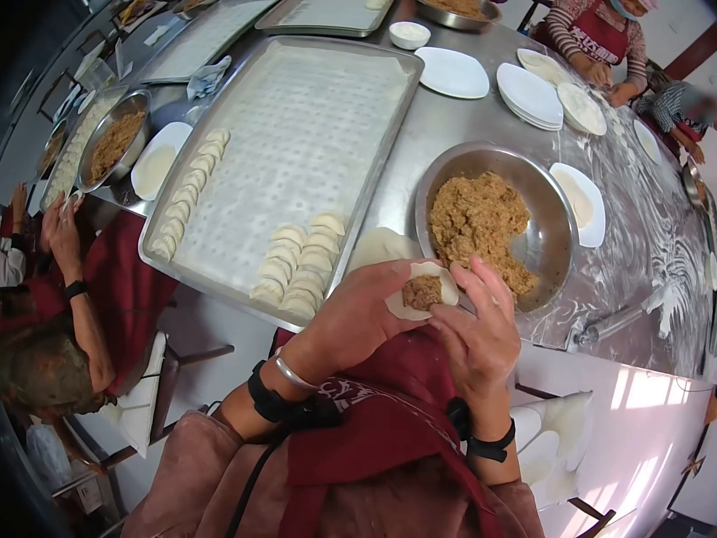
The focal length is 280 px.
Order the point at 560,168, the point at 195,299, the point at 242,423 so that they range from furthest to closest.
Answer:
the point at 195,299 → the point at 560,168 → the point at 242,423

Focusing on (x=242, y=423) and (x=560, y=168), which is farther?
(x=560, y=168)

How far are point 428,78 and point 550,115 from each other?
0.299m

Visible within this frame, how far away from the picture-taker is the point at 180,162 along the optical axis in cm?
42.5

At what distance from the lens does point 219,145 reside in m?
0.444

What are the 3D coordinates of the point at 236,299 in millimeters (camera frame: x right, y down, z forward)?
(-184, 45, 384)

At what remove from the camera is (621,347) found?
407 mm

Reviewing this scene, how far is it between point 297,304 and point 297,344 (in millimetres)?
165

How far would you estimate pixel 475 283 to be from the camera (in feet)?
0.753

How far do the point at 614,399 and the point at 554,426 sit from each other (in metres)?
1.273

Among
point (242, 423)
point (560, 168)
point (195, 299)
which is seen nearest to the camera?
point (242, 423)

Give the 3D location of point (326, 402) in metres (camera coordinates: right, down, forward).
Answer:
(-0.038, 0.150, 0.283)

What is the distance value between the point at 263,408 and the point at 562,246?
497 millimetres

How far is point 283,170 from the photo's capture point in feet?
1.482

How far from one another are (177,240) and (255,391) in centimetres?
33.1

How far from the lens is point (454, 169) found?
0.418m

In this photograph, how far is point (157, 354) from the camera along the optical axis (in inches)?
21.60

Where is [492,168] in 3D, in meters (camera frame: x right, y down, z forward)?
(0.236, -0.182, 0.429)

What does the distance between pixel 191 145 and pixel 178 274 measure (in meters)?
0.257

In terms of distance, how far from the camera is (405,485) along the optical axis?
0.176 metres

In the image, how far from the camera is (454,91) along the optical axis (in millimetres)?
475

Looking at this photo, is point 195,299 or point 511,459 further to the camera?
point 195,299

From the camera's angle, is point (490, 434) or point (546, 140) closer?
point (490, 434)
